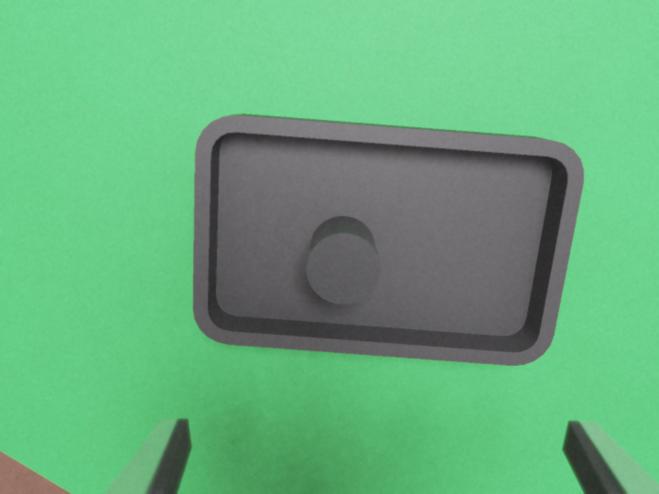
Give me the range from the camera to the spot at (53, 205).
The depth is 24 centimeters.
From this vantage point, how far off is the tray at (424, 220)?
The depth is 23 centimeters.
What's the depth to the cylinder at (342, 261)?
Close to 21 centimeters.
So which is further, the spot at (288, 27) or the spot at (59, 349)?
the spot at (59, 349)
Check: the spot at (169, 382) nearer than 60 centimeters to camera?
Yes
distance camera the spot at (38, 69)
22 centimeters or so.
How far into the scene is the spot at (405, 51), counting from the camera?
Estimated at 22 centimeters.
